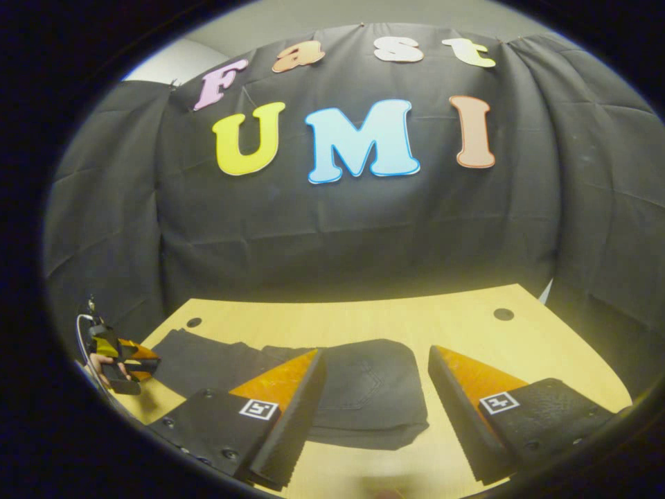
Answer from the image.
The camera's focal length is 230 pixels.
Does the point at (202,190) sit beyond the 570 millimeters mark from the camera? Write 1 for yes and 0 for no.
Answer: 1
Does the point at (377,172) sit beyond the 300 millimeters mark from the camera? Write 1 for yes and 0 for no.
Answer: 1
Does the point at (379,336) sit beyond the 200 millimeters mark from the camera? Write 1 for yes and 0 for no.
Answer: 1
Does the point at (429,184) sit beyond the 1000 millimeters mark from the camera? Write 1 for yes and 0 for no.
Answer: 0
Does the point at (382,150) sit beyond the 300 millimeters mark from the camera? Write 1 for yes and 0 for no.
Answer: 1
